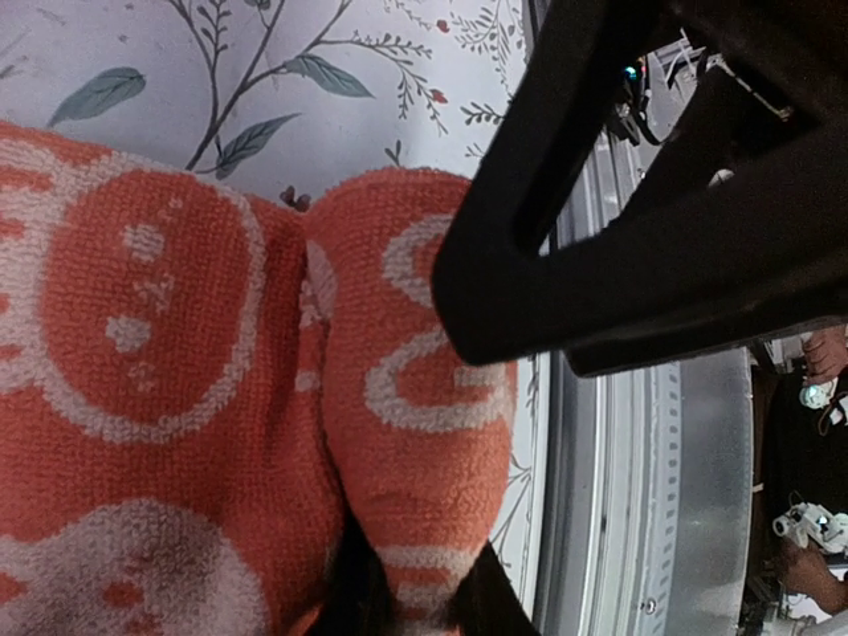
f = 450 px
Please report the up or down distance, in the wrist camera image, between the gripper's pointing line and the orange towel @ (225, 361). -> Up: 4.7cm
Figure out whether the orange towel lies left or right of the hand. -> Left
